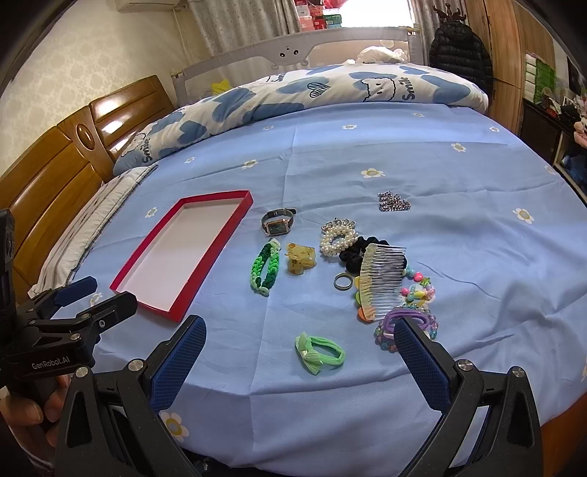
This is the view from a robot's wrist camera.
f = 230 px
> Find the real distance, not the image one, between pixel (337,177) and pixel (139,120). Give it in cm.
Just about 153.9 cm.
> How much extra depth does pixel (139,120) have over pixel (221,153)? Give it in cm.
The gap is 37.5 cm.
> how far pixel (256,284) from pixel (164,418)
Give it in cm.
It comes to 22.2 cm.
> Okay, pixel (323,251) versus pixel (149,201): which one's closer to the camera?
It's pixel (323,251).
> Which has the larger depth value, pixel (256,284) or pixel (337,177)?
That would be pixel (337,177).
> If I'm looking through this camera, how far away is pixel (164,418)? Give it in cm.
The depth is 18.3 cm.
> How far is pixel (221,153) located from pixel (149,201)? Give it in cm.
I'd say 29.9 cm.
